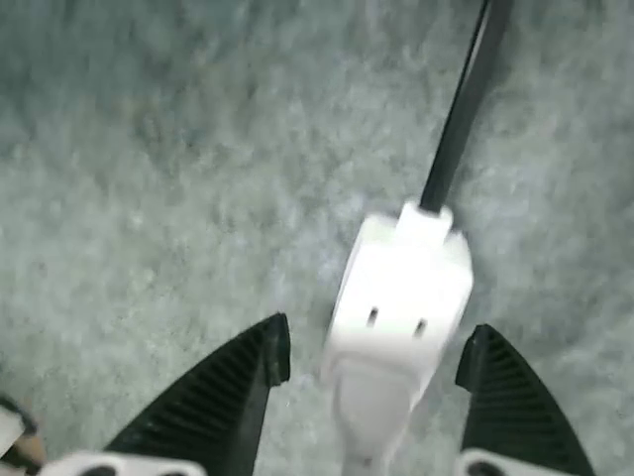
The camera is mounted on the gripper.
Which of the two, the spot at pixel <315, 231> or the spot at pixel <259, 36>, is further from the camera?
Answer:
the spot at pixel <315, 231>
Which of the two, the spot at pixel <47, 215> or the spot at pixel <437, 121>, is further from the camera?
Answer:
the spot at pixel <47, 215>
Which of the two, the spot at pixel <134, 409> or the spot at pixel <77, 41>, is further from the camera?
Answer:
the spot at pixel <134, 409>
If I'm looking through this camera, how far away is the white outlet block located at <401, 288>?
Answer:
approximately 11 centimetres
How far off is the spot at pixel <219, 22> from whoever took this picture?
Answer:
approximately 11 centimetres
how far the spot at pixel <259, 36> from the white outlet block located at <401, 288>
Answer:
approximately 7 centimetres
